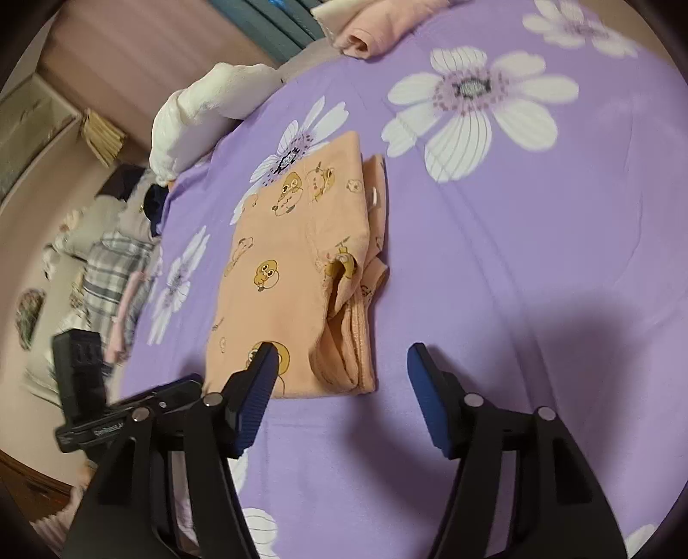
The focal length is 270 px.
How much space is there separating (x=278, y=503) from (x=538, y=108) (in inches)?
14.26

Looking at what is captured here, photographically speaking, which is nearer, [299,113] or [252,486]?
[252,486]

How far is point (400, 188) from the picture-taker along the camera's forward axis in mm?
194

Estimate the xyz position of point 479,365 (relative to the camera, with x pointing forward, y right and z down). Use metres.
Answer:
(0.109, 0.063, 0.040)

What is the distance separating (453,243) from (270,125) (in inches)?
19.60

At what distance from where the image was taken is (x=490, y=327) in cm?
11.4

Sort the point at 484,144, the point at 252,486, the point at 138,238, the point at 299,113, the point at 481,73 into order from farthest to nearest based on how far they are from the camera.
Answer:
the point at 138,238
the point at 299,113
the point at 481,73
the point at 484,144
the point at 252,486

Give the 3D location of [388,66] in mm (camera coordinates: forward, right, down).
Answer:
(303, 67, -331)

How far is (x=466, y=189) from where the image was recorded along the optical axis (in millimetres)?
157

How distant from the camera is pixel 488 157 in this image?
0.155 m

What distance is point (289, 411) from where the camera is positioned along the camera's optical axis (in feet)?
0.521

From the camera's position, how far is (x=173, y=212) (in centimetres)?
61.7

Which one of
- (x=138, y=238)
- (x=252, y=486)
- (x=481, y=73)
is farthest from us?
(x=138, y=238)

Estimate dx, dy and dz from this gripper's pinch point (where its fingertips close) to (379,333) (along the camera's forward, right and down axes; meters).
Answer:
(0.021, 0.019, -0.006)

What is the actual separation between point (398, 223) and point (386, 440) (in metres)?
0.138

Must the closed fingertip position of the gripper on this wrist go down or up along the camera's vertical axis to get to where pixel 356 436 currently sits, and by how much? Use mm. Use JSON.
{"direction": "down", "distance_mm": 48}

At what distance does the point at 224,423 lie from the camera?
70 mm

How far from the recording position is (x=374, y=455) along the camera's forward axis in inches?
4.54

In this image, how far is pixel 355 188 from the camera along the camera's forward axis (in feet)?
0.567

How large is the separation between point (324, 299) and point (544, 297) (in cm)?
11.7

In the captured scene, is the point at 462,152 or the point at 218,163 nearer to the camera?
the point at 462,152

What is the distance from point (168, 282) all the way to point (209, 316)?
12.96 inches

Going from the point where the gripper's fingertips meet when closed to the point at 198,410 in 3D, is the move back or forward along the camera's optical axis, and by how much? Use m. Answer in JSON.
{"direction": "back", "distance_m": 0.061}

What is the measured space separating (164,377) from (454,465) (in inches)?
15.67

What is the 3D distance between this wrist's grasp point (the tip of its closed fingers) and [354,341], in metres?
0.016

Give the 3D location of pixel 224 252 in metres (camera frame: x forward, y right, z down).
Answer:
(0.360, -0.178, -0.043)

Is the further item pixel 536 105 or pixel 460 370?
pixel 536 105
